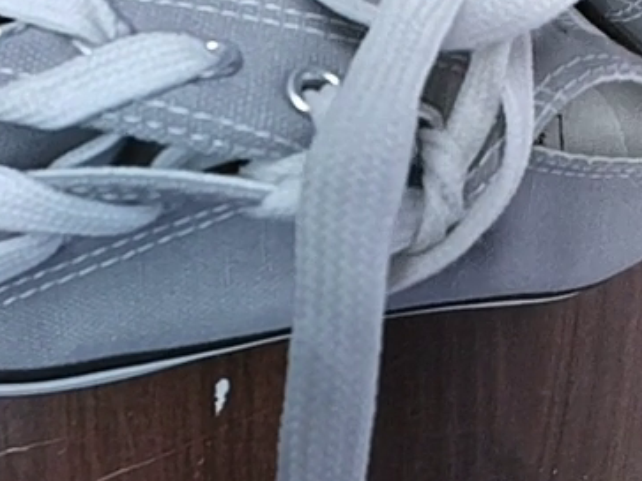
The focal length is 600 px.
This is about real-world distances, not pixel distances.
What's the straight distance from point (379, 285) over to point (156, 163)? approx. 3.9 centimetres
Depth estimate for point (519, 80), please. approx. 8.4 centimetres
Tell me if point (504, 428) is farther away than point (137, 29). yes
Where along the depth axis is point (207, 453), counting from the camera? approx. 14.0 centimetres
